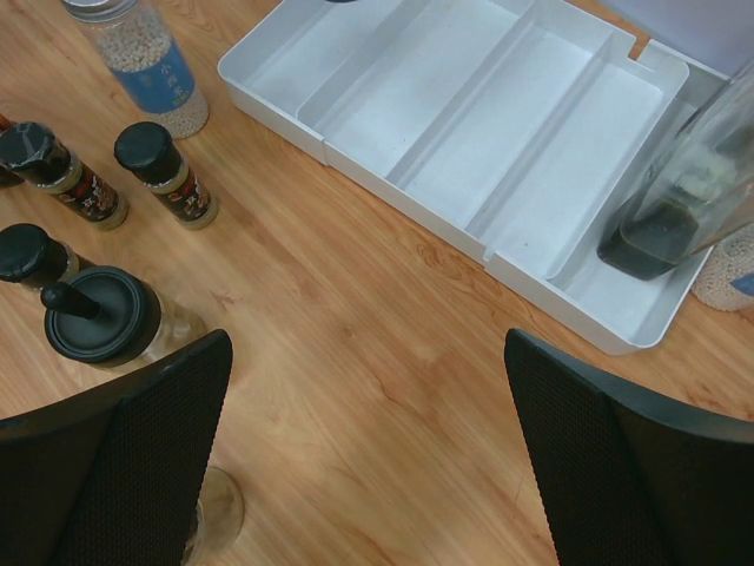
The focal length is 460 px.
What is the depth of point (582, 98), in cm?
44.3
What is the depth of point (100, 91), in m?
0.468
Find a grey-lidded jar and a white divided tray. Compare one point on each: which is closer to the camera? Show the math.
Grey-lidded jar: at (132, 38), depth: about 34.0 cm
White divided tray: at (503, 120), depth: about 43.8 cm
Compare the depths: 34.0 < 43.8
Closer to the camera: grey-lidded jar
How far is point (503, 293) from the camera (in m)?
0.389
